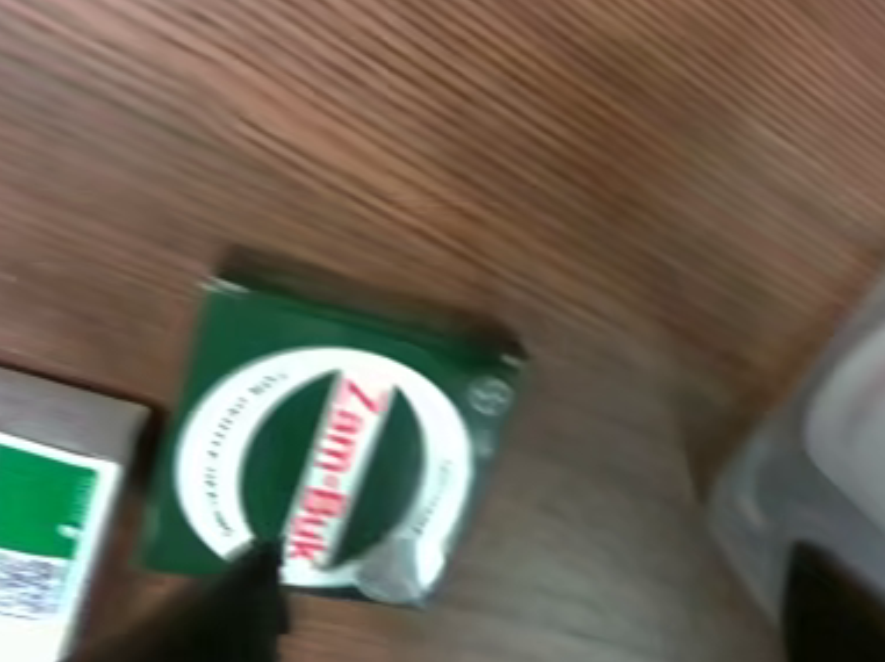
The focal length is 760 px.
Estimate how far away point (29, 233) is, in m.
0.14
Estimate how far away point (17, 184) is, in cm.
14.1
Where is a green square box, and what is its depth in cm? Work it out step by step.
Pixel: (347, 393)
Endpoints: (182, 404), (477, 484)
Apparent size = sqrt((477 - 182)**2 + (484 - 404)**2) = 306 px
Real size ~ 6.0 cm
Distance = focal length * real size / apparent size = 760 * 6.0 / 306 = 14.9 cm
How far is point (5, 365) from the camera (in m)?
0.15
